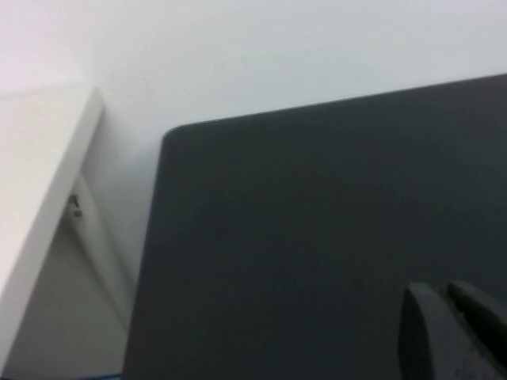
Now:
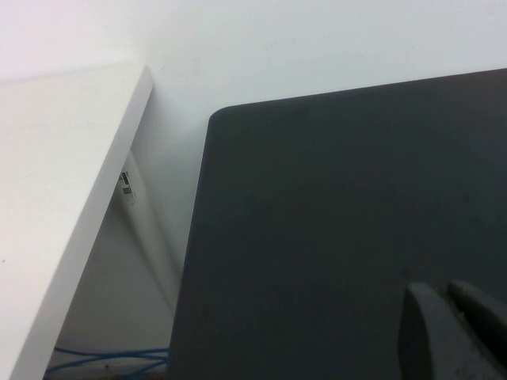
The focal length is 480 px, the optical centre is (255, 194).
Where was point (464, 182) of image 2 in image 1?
[412, 194]
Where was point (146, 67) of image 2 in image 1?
[96, 88]
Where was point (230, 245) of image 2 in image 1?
[185, 266]
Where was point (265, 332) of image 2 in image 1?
[222, 354]
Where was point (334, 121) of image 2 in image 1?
[287, 138]
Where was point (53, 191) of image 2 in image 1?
out of view
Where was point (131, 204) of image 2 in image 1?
[83, 227]
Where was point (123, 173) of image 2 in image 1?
[73, 196]
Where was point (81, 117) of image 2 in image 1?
[26, 139]
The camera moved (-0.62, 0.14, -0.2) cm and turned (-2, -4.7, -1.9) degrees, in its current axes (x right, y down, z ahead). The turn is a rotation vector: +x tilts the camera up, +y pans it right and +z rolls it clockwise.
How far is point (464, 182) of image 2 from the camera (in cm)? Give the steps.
In image 1: (412, 194)
Lens distortion: small
Without the rotation = (412, 194) rotated by (2, 4.7, 1.9) degrees = (457, 183)
Shift in x = 457 - 464 = -7 px, too small to triangulate
Depth ≈ 47.6 cm
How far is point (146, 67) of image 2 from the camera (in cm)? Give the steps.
In image 1: (96, 88)
Lens distortion: small
Without the rotation = (96, 88) rotated by (2, 4.7, 1.9) degrees = (141, 68)
Shift in x = 141 - 146 = -5 px, too small to triangulate
Depth ≈ 63.9 cm
